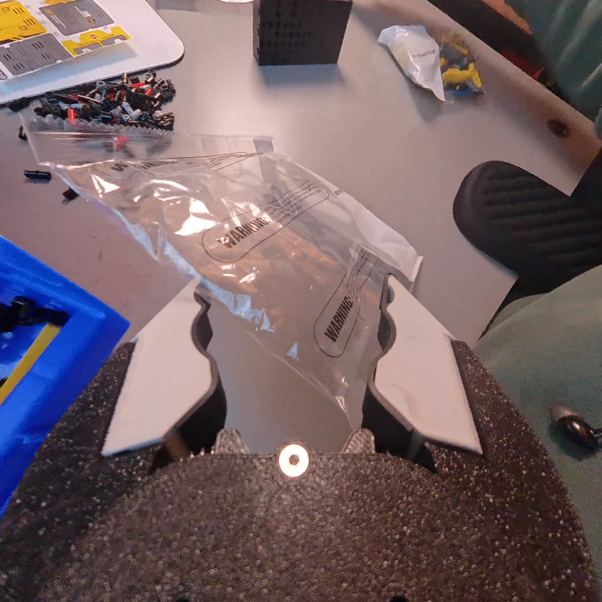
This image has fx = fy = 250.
Work out whether the surface at (x=594, y=299) or the surface at (x=322, y=8) is the more distant one.
Answer: The surface at (x=322, y=8).
From where this photo was taken, how far away is the surface at (x=304, y=167)?
Answer: 25.7 cm.
How far off is the surface at (x=443, y=218) from the surface at (x=322, y=8)?
Answer: 25.7 cm.
What's the z-distance of the surface at (x=461, y=355) from the camera?
Answer: 8.3 cm.
If I drew a straight line from the surface at (x=130, y=181) to the surface at (x=594, y=299), how long would it be?
Answer: 28.2 cm.
